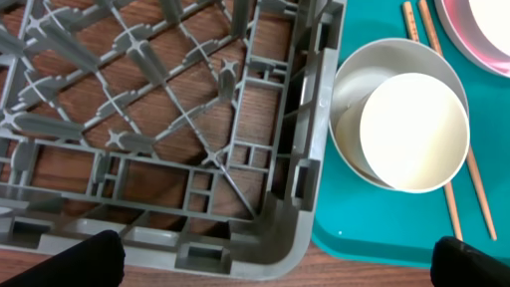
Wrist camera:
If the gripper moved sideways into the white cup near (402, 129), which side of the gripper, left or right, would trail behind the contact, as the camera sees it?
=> Left
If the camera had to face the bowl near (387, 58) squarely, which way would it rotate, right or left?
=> Right
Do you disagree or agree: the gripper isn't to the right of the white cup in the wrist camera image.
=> Agree
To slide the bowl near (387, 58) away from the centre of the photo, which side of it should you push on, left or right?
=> Left
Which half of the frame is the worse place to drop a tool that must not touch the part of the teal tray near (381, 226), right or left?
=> Right
